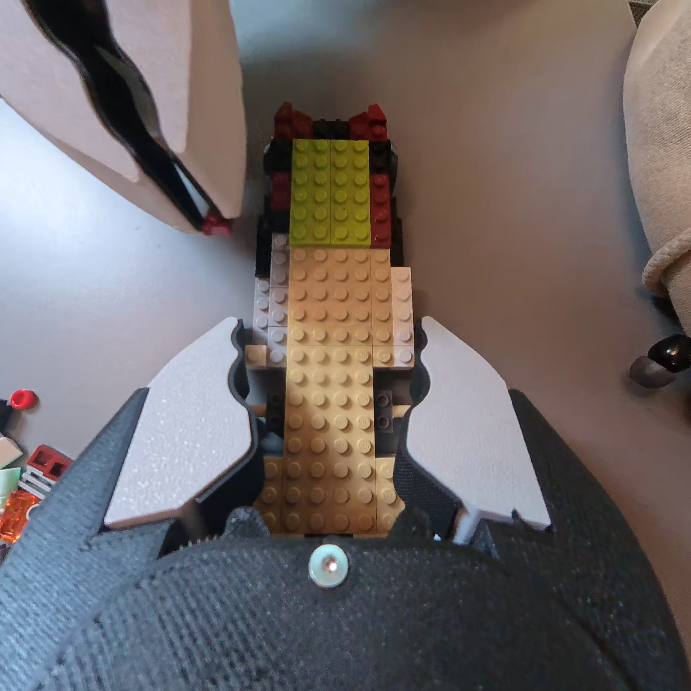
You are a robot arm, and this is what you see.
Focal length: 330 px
### Which is farther away in this picture, the spot at (197, 290) or the spot at (273, 334)? Format: JSON
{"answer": "spot at (197, 290)"}

### Tell me the distance from the viewpoint to the spot at (560, 432). (in m) Format: JSON
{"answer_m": 0.141}

### For the spot at (312, 83) and the spot at (462, 480), how much farther from the camera is the first (m)? Format: JSON
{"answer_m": 0.104}

### Looking at this photo, is the spot at (72, 429) farther from the camera than the spot at (160, 686)? Format: JSON
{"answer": true}

### Length of the straight line joining the spot at (72, 429) and the spot at (197, 290) (m)? Format: JSON
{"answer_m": 0.076}

